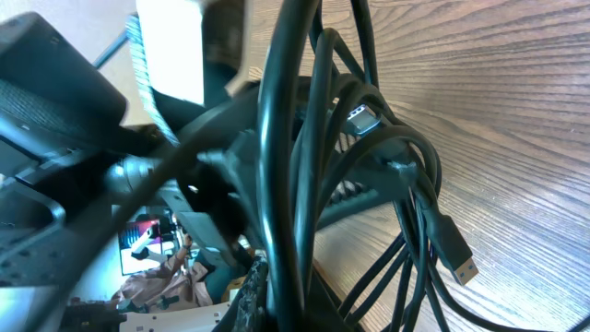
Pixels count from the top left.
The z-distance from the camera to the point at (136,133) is 6.9 in.
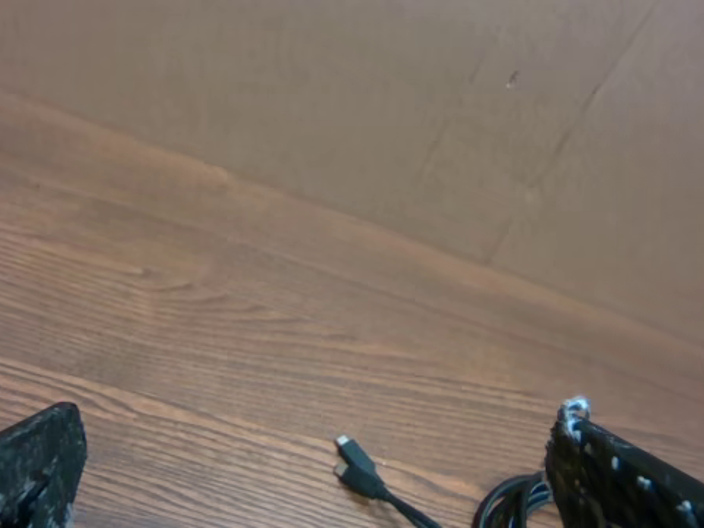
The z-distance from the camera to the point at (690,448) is 19.3 in.
